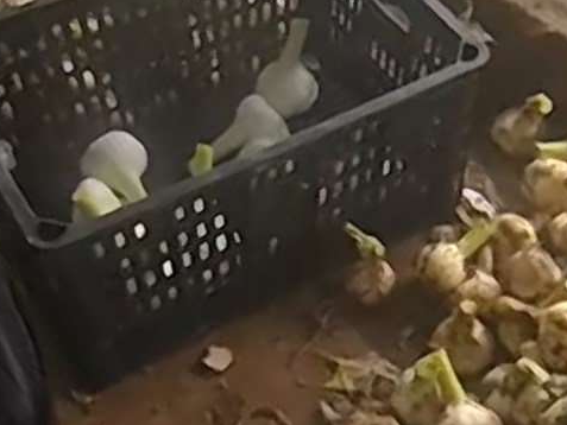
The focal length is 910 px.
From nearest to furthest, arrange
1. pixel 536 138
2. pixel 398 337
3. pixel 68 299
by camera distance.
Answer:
pixel 68 299 < pixel 398 337 < pixel 536 138

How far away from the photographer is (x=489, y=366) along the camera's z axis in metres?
0.860

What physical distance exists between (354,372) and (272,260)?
0.454 feet

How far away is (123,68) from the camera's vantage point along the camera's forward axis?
1.046 metres

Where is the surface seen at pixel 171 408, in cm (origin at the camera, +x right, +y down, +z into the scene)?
(-10.6, 18.6, 86.7)

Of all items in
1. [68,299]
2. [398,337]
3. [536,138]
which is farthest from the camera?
[536,138]

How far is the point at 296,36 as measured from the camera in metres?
1.076

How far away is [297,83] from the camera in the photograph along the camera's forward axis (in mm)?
1069

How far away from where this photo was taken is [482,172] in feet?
3.509

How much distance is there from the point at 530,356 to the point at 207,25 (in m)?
0.527

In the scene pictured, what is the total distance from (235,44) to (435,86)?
33.9 centimetres

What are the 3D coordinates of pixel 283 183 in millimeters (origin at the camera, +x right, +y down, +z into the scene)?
(0, -27, 828)

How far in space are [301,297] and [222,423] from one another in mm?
172

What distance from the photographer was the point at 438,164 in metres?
0.952

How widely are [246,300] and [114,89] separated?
30.8cm

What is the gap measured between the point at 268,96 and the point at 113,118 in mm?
185

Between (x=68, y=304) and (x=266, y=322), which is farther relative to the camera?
(x=266, y=322)

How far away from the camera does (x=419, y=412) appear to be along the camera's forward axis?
2.674 ft

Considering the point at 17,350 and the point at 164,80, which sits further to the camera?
the point at 164,80

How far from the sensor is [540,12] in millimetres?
1096

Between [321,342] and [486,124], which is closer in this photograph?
[321,342]

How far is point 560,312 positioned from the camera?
0.798 meters

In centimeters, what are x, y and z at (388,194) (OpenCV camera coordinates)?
(11.0, -1.9, 95.0)
